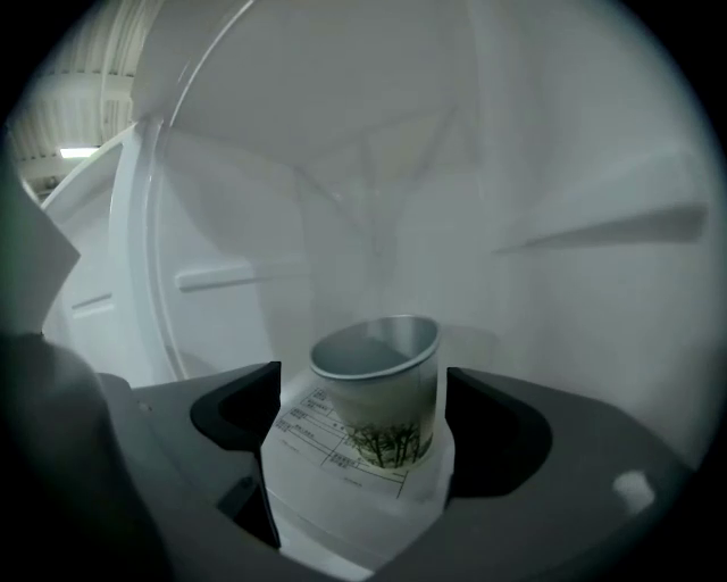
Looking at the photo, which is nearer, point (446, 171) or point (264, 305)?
point (446, 171)

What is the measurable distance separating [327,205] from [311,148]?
80mm

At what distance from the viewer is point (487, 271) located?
13.5 centimetres

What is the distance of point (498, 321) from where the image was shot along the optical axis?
0.137 metres

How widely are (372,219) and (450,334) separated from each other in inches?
5.69

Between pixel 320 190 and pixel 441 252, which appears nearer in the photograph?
pixel 441 252

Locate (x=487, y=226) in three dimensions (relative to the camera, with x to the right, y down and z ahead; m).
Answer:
(0.113, -0.051, 0.129)

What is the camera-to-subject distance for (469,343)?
0.497 ft

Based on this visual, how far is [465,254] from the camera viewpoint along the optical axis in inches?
5.59

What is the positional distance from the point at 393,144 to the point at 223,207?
18.7 cm

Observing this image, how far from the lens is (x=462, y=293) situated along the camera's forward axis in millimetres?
148

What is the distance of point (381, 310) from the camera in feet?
0.614

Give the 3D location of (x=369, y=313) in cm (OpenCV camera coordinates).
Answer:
(0.9, 3.3, 19.3)

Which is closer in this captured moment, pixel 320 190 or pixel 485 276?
pixel 485 276

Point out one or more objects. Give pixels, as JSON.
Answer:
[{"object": "cup", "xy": [384, 397]}]

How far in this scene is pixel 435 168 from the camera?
0.138 metres

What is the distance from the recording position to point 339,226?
19.1cm

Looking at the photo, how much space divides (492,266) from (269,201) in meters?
0.246
